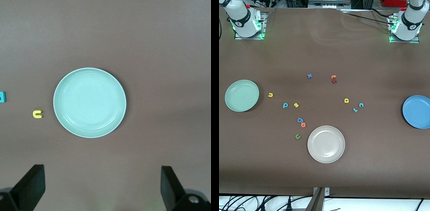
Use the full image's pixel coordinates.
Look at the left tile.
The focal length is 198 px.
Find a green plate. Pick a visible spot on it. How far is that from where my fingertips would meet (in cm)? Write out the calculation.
Where the fingertips would meet: at (104, 170), depth ≈ 16.4 cm
Green plate: at (89, 102), depth ≈ 56.0 cm
Forward = object depth − fingertip depth = 56.0 − 16.4 = 39.6 cm
Right of the fingertips ≈ -7.0 cm
Down from the fingertips ≈ -4.7 cm
Total distance = √(forward² + right² + down²) = √(39.6² + (-7.0)² + (-4.7)²) = 40.5 cm
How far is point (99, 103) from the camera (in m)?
0.560
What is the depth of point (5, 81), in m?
0.548
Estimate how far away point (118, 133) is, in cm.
58.8
